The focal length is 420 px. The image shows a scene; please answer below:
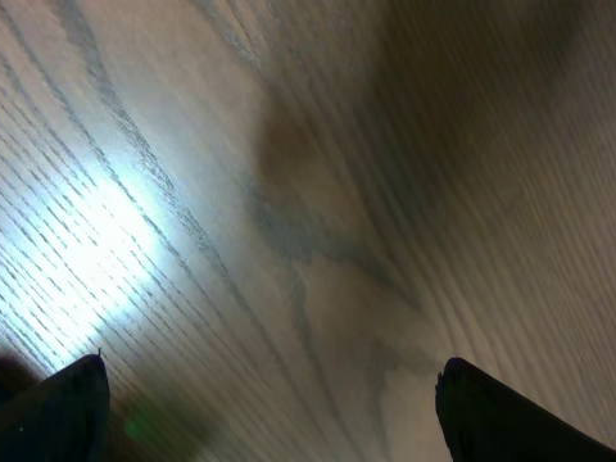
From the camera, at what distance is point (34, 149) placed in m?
0.182

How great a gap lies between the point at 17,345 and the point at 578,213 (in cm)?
30.9

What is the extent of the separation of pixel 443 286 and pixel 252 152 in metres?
0.128

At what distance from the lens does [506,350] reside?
25.5 centimetres

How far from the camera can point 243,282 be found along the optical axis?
216mm

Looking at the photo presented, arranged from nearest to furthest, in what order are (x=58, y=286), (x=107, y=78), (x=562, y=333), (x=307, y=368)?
1. (x=107, y=78)
2. (x=58, y=286)
3. (x=307, y=368)
4. (x=562, y=333)

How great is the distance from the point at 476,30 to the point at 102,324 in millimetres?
236

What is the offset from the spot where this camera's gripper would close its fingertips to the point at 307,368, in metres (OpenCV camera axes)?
(0.008, 0.044, 0.141)

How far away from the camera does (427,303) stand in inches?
9.36

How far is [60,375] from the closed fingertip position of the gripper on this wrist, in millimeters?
43

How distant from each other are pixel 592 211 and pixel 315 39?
177 millimetres

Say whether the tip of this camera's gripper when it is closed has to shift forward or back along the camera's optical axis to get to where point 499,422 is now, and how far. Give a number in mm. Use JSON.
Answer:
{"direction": "back", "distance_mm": 21}

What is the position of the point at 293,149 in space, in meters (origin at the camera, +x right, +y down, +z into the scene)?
(-0.008, -0.039, 0.202)

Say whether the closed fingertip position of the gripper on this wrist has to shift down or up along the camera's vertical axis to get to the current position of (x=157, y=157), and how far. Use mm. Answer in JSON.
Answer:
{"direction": "up", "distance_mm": 69}

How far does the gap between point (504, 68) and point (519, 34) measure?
0.65 inches

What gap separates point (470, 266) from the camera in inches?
9.29

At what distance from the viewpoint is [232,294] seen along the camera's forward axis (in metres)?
0.217

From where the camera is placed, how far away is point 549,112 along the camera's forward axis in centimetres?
22.1

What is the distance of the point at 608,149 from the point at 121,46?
0.820ft

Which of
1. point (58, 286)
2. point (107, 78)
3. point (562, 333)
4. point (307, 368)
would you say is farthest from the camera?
point (562, 333)

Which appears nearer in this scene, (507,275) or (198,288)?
(198,288)

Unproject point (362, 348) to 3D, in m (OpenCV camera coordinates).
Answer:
(0.030, 0.066, 0.238)

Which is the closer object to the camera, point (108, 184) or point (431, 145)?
point (108, 184)

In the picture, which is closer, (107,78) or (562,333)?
(107,78)

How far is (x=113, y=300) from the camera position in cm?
20.6

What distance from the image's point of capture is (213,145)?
0.195 meters

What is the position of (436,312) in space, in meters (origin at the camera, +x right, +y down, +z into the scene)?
(0.072, 0.046, 0.240)
